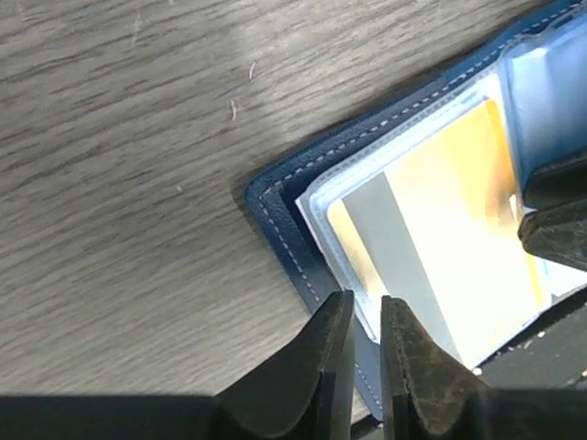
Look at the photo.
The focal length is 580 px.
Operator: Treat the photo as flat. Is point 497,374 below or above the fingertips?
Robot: below
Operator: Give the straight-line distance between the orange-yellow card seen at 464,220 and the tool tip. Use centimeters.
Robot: ~4.0 centimetres
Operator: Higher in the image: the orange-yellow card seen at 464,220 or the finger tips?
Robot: the orange-yellow card seen at 464,220
